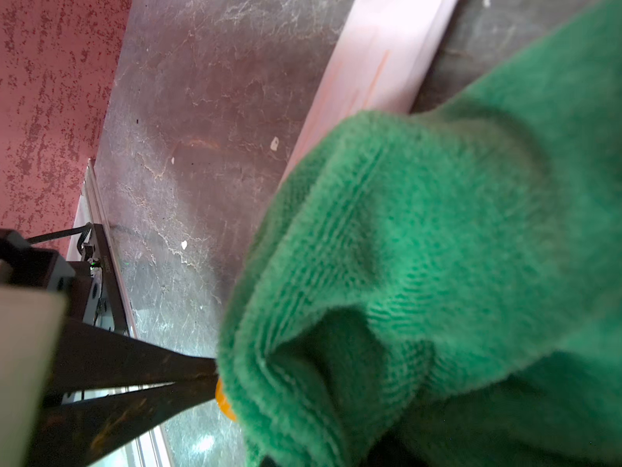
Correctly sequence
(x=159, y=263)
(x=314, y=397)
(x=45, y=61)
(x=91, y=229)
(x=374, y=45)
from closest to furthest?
(x=314, y=397) < (x=374, y=45) < (x=159, y=263) < (x=91, y=229) < (x=45, y=61)

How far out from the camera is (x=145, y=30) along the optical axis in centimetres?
36.2

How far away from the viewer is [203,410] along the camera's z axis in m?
0.174

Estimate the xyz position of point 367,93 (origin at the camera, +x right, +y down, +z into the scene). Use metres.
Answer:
(0.024, -0.054, 0.106)

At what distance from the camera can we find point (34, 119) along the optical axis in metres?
0.491

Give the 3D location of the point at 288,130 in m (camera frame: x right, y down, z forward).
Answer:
(-0.012, -0.052, 0.142)

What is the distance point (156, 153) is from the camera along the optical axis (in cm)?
28.5

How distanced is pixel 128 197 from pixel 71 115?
32.1 cm

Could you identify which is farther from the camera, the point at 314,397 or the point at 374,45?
the point at 374,45

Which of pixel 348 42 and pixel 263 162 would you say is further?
pixel 263 162

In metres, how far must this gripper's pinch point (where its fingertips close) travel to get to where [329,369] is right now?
0.037

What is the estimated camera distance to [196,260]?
0.656 ft

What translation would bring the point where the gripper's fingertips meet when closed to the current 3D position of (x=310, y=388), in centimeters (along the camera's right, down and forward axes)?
(-0.7, -1.7, -3.6)

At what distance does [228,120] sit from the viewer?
18.8 cm

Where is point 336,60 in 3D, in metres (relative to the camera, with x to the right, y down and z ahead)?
(0.012, -0.075, 0.120)

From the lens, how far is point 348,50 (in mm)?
115

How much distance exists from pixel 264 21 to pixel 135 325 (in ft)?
0.918

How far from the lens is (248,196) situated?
0.161m

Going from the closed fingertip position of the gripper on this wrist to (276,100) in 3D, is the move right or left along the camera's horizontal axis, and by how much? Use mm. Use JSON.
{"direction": "left", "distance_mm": 26}

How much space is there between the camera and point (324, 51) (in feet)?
0.420

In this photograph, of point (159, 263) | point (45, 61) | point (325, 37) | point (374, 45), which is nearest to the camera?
point (374, 45)

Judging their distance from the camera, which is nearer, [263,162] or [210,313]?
[263,162]

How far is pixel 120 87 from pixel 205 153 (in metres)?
0.352

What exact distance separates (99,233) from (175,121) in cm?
24.9

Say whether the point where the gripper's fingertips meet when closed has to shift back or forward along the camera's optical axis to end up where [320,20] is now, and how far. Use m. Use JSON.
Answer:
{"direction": "forward", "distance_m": 0.037}

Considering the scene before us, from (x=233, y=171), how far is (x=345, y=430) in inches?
6.03

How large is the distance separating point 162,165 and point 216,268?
14.7 centimetres
